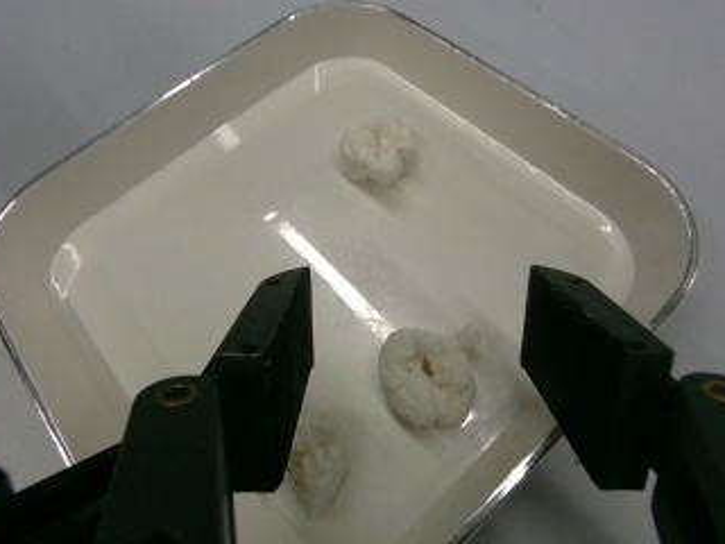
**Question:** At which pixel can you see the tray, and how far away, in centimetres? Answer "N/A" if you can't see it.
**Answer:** [624, 227], 13.1 cm

